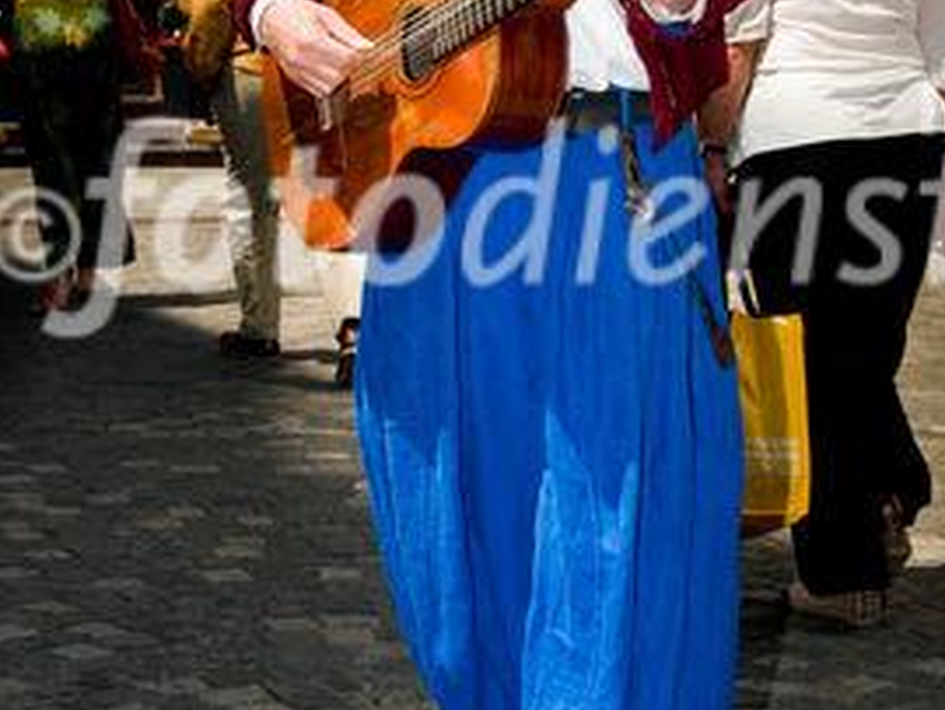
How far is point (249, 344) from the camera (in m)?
9.36
